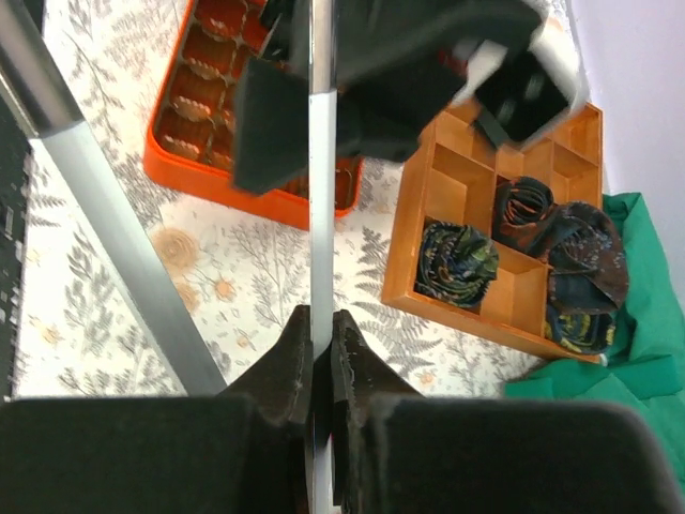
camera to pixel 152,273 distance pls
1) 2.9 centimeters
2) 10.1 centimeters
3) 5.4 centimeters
2
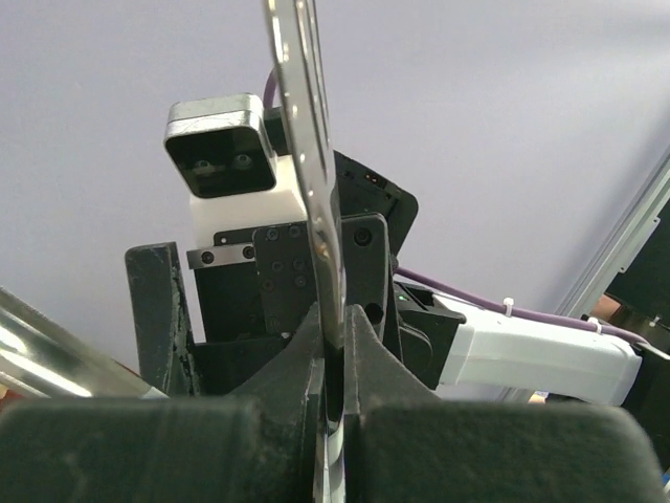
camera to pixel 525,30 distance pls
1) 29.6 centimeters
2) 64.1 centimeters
2
